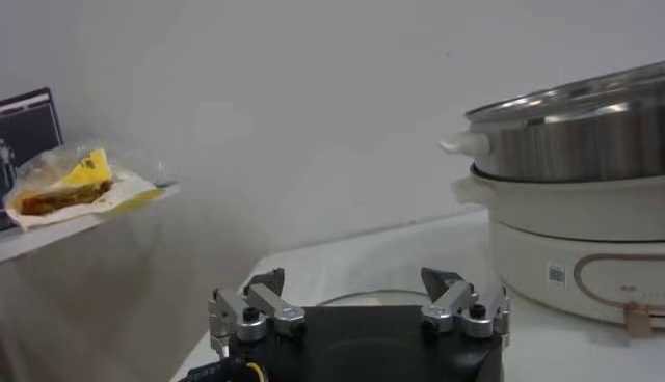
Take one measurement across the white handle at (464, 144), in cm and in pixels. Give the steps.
Physical span ≈ 5.3 cm
Opposite edges: (440, 144), (488, 144)
Span in pixels = 488 − 440 = 48 px
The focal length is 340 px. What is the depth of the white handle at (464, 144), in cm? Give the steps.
Depth = focal length × physical span / span in pixels = 340 × 5.3 / 48 = 37.5 cm
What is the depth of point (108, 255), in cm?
84.8
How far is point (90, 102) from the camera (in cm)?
75.8
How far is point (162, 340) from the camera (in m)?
0.888
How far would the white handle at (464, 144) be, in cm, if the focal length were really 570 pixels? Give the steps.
Depth = focal length × physical span / span in pixels = 570 × 5.3 / 48 = 62.9 cm
